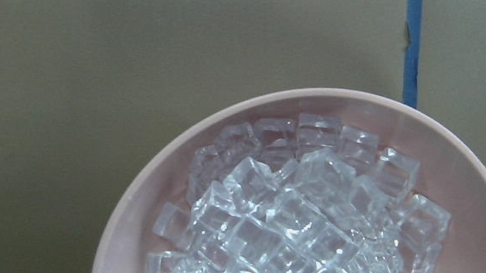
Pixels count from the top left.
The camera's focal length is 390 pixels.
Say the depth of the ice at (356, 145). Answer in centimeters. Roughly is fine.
21 cm or so.
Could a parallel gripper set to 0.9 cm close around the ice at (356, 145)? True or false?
false
